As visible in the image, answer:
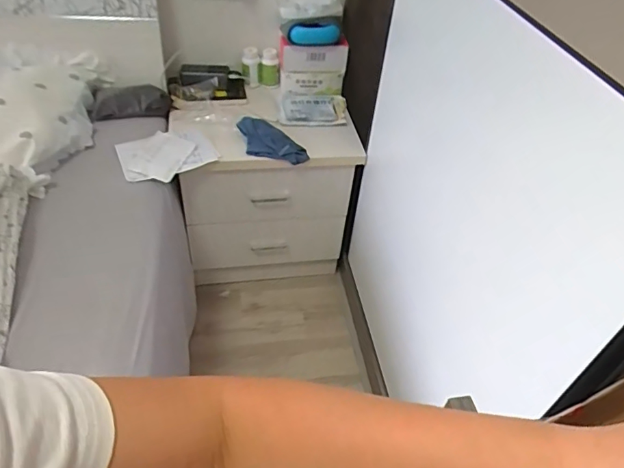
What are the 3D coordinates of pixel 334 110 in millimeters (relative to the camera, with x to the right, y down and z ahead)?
(61, -342, 1316)

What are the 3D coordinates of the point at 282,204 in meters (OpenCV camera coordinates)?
(-0.078, -0.078, 1.251)

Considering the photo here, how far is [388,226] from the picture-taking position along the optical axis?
136.9cm

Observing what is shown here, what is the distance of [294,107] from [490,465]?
3.881ft

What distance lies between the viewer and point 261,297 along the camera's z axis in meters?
1.444

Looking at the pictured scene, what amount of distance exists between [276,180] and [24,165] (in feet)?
1.764

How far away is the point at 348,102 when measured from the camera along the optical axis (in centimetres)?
138.0

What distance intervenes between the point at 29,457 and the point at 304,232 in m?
1.146

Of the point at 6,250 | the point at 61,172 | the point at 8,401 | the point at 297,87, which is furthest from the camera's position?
the point at 297,87

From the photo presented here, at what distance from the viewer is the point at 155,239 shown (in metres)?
1.127

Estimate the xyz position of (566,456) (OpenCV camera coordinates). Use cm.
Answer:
(12.1, 10.6, 22.5)

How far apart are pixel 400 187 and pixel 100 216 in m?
0.762

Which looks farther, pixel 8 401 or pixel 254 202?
pixel 254 202

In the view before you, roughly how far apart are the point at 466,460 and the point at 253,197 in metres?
1.012

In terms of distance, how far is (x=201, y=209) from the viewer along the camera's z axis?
121.0 cm

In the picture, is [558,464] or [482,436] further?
[482,436]

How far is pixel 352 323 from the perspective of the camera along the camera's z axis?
1.449m

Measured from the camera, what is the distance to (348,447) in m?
0.267

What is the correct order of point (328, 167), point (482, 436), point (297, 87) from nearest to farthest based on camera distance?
point (482, 436) < point (328, 167) < point (297, 87)

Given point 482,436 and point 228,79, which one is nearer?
point 482,436

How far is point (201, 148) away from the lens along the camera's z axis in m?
1.119

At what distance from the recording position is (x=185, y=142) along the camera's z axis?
44.66 inches

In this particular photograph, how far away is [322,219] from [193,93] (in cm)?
47.9
